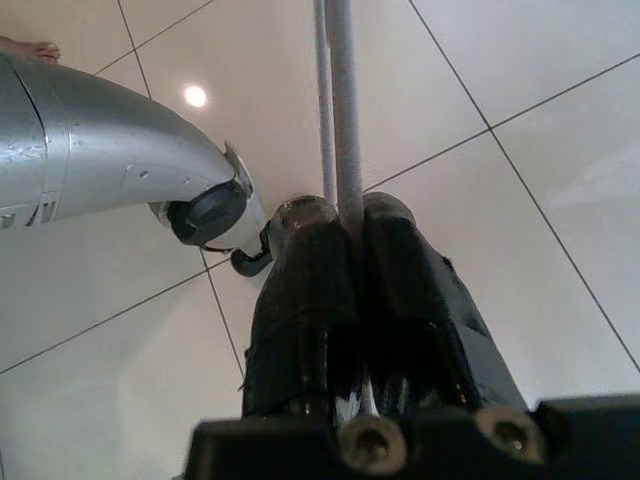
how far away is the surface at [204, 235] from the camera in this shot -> 386 mm
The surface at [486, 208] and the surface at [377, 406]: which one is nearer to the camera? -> the surface at [377, 406]
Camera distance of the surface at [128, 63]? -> 834 mm
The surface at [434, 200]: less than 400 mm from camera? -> no
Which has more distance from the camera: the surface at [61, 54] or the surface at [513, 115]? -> the surface at [61, 54]
